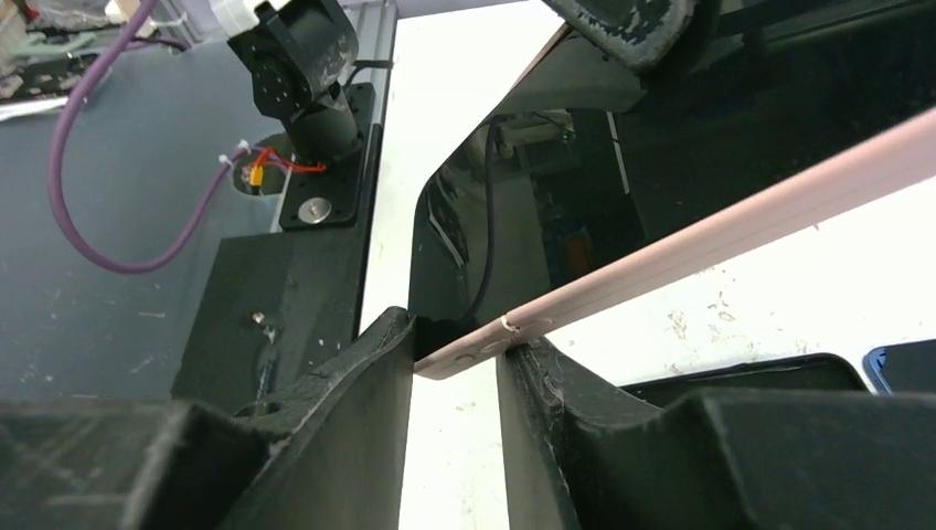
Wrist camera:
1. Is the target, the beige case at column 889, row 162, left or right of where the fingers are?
I'd say right.
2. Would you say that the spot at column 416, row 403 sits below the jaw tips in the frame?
Yes.
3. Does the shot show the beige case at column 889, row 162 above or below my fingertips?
In the shot, the beige case at column 889, row 162 is above the fingertips.
